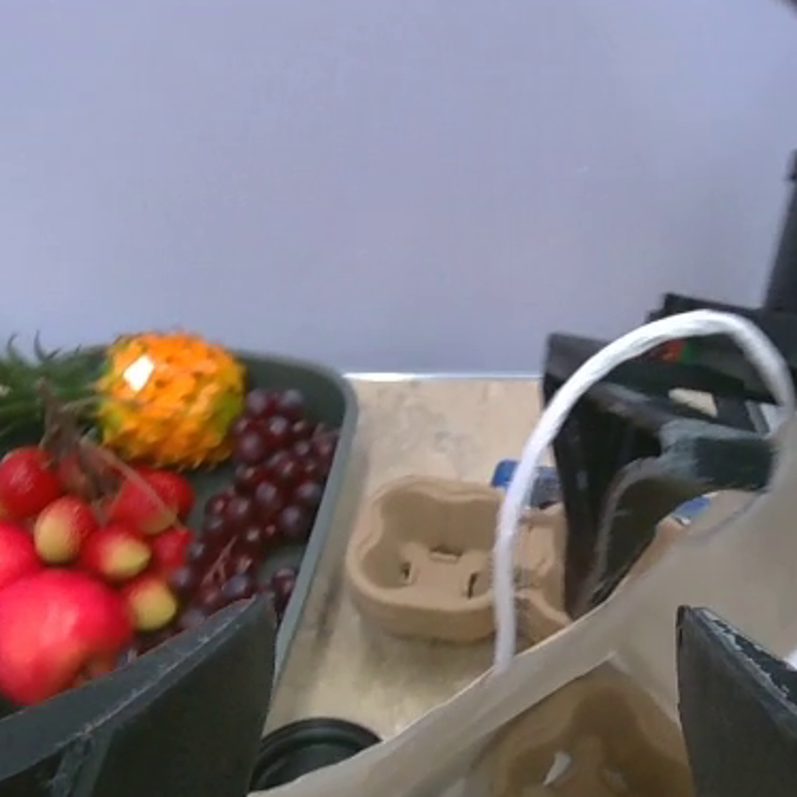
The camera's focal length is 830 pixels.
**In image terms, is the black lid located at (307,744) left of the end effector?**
Yes.

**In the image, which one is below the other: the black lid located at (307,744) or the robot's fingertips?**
The black lid located at (307,744).

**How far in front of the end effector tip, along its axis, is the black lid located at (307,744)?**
0.128 meters.

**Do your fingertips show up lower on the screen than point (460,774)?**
No.

